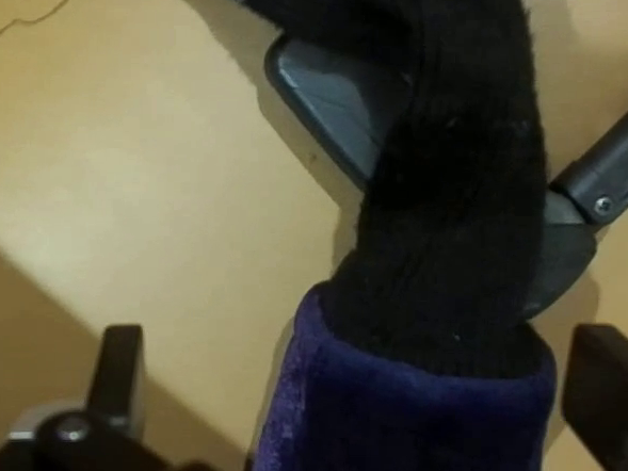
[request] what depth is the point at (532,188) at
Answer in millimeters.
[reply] 258 millimeters
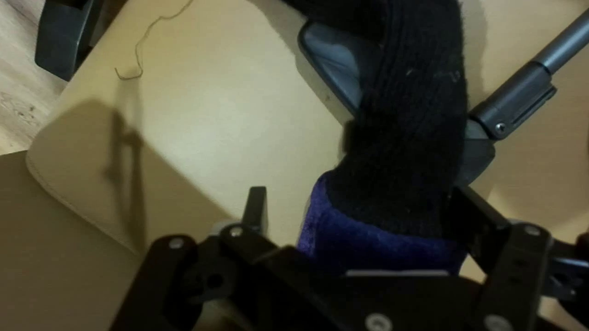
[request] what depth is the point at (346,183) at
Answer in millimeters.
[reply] 182 millimeters
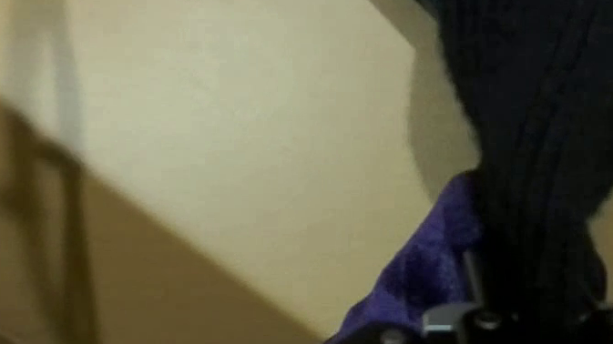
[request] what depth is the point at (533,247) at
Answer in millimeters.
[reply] 138 millimeters
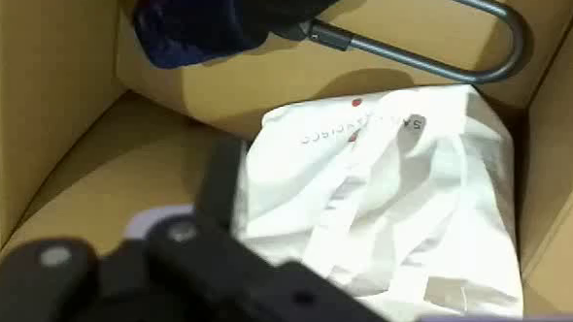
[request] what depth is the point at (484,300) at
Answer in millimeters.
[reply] 671 millimeters
